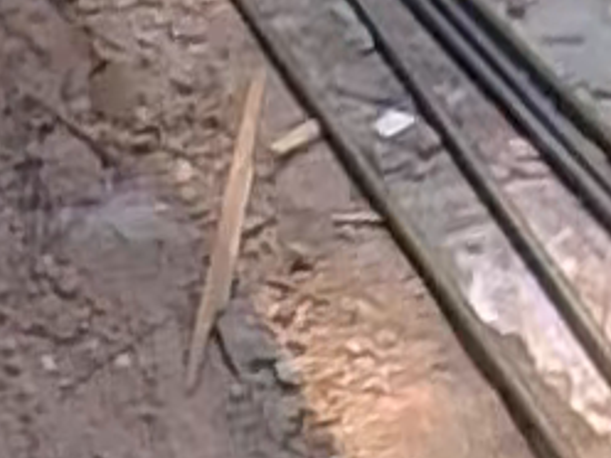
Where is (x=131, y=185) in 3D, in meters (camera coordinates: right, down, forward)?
(-0.078, -0.019, 0.725)

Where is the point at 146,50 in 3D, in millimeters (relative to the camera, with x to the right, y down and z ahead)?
(-75, -84, 757)

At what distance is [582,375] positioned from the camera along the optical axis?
673 mm

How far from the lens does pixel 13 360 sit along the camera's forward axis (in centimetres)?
69.4

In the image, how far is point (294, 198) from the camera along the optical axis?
72.1cm

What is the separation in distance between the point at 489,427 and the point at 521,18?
0.798 ft

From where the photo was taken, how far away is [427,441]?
2.156ft

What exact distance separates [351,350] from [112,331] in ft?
0.339

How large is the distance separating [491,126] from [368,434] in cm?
17.3

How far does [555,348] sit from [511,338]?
0.019 m

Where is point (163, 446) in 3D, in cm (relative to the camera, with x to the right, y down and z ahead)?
(-5.9, 9.0, 66.6)

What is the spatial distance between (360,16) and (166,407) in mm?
231

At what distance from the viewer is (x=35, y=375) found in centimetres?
68.8

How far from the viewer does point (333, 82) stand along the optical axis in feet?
2.491

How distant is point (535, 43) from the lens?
804 millimetres

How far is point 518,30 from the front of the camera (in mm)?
806

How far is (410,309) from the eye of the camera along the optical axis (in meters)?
0.686

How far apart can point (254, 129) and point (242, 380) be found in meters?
0.126
